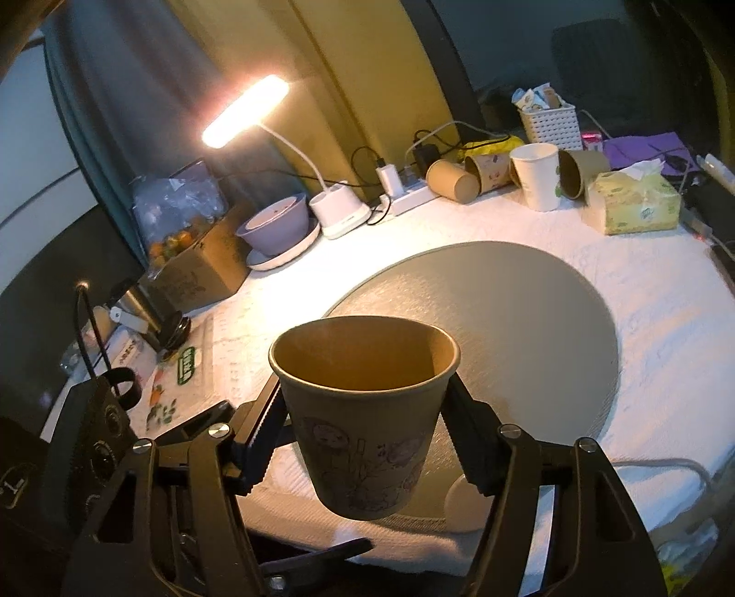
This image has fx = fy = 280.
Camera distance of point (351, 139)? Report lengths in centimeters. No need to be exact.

50 cm.

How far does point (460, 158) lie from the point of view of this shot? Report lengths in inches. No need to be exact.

18 in.

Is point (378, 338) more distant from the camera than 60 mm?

Yep.

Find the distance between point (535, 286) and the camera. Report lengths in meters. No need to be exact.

0.24 m.

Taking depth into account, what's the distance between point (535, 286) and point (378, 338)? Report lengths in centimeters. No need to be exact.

20 cm.

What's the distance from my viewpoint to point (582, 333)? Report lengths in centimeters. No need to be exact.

18 cm.

